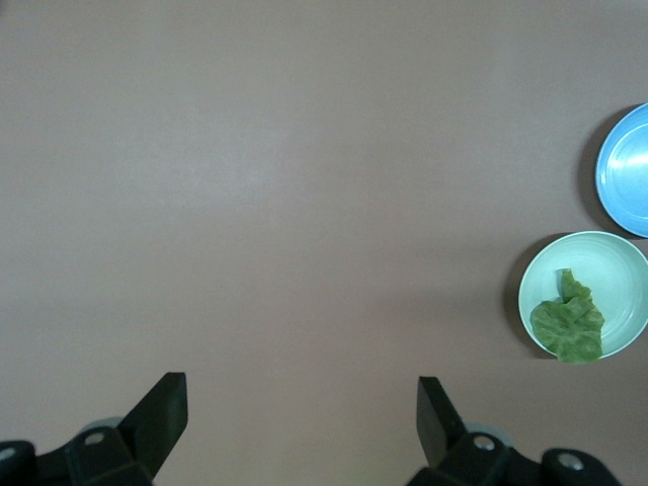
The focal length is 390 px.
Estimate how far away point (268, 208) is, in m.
0.605
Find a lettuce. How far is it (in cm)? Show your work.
Position in the image: (568, 323)
Edge pixels: (550, 300), (602, 352)
Span in pixels = sqrt((602 - 550)**2 + (352 - 300)**2) = 74 px
Physical span ~ 11.0 cm
Distance from the camera = focal length * physical span / span in pixels = 390 * 11.0 / 74 = 58.0 cm
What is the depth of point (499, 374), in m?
0.623
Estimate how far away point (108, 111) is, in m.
0.598
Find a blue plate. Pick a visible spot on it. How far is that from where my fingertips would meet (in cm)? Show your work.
Where the fingertips would meet: pixel (302, 395), depth ~ 16.4 cm
Blue plate: pixel (622, 166), depth ~ 56.5 cm
Ahead = object depth - fingertip depth = 56.5 - 16.4 = 40.1 cm
Right of the fingertips ~ 43.9 cm
Down from the fingertips ~ -18.0 cm
Distance = sqrt(ahead**2 + right**2 + down**2) = sqrt(40.1**2 + 43.9**2 + (-18.0)**2) = 62.1 cm
